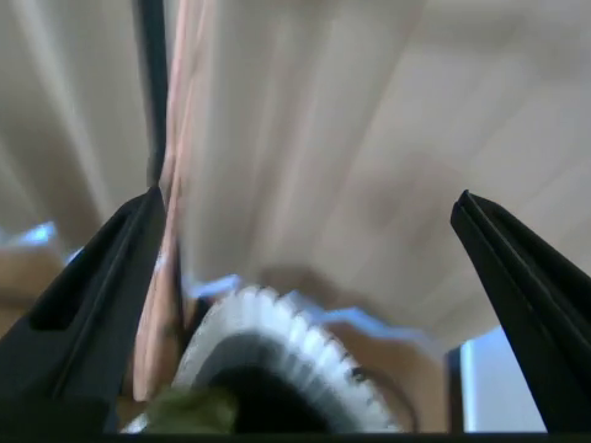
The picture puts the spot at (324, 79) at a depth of 54.0 centimeters.
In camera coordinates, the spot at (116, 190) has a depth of 82.9 centimeters.
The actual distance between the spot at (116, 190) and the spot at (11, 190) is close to 27.0 centimeters.
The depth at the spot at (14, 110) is 61.2 centimeters.
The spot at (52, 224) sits 89.5 centimeters from the camera.
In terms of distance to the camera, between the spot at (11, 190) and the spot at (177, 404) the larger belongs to the spot at (11, 190).
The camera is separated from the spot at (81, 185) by 82.7 centimeters.
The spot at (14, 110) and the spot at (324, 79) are 49.1 centimeters apart.
